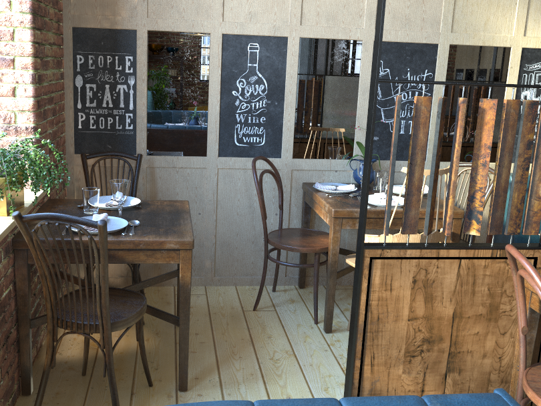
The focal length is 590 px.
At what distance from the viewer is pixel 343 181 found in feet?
13.0

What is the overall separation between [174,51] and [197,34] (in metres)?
0.17

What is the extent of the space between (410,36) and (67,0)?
2.13m

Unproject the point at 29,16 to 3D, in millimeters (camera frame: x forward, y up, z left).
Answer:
(2667, 867, 1123)

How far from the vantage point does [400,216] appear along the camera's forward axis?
10.6 feet

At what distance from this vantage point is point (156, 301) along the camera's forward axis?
144 inches

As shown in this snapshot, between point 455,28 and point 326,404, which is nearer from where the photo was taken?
point 326,404

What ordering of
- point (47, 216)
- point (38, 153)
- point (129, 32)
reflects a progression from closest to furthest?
point (47, 216), point (38, 153), point (129, 32)

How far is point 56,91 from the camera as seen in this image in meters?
3.25

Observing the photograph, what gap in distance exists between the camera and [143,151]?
368cm

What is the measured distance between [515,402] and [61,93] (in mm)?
2989

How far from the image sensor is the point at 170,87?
362 cm

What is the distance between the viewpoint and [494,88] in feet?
13.0

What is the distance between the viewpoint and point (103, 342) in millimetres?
2278

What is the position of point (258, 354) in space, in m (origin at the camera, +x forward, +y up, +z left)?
(3.06, -0.78, 0.06)

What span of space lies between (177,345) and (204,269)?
0.88 metres

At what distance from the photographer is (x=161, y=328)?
129 inches

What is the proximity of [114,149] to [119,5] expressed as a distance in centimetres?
87

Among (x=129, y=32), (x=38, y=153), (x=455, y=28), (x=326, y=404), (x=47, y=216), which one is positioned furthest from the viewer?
(x=455, y=28)

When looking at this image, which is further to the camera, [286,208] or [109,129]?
[286,208]

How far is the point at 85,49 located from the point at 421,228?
2.23 metres

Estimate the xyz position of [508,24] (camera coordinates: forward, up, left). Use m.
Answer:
(3.89, 1.16, -1.54)

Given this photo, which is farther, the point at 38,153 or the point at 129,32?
the point at 129,32
